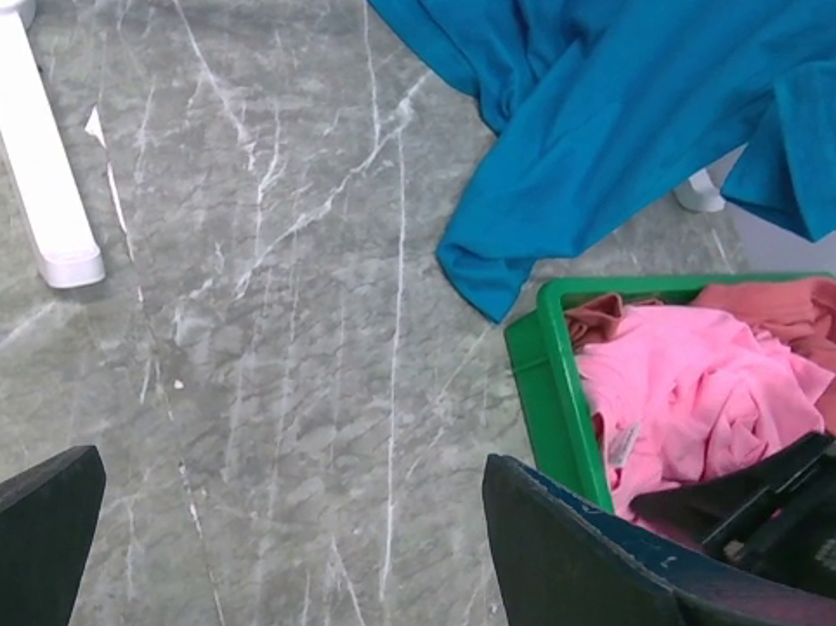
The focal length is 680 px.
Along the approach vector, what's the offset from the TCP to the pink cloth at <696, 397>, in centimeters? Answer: 22.3 cm.
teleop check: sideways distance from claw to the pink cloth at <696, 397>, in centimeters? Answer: 27.3 cm to the right.
